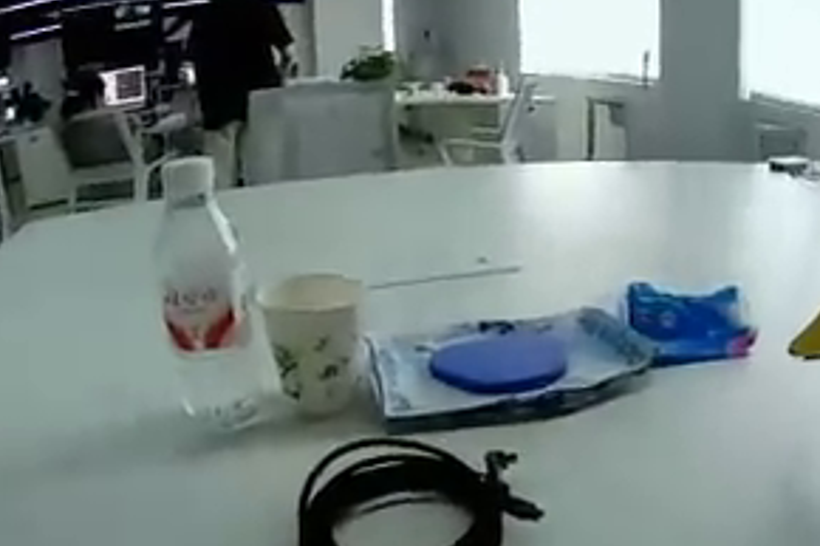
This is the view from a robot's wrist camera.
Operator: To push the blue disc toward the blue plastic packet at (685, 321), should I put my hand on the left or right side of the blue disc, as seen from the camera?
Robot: left
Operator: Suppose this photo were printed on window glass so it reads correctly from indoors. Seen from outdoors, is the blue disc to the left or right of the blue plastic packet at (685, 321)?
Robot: right
